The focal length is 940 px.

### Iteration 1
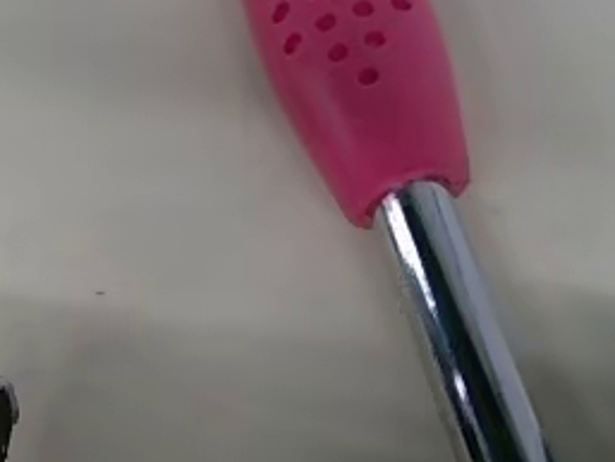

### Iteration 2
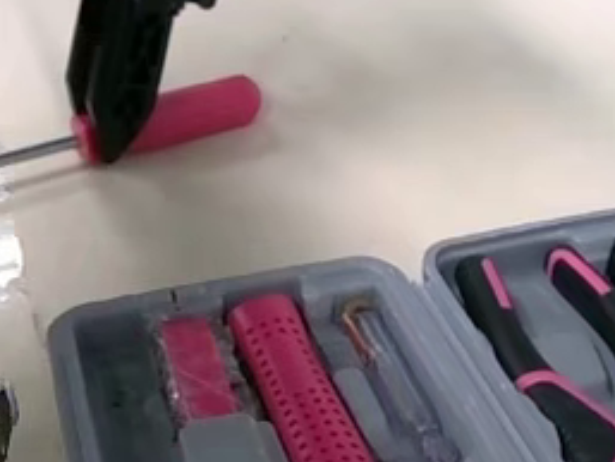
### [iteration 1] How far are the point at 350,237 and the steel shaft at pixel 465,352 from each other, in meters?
Estimated: 0.022 m.

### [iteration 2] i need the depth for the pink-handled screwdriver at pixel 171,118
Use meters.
Its depth is about 0.403 m.

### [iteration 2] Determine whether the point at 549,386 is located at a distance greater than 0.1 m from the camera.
Yes

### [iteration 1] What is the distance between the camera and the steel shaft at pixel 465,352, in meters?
Somewhere near 0.101 m.

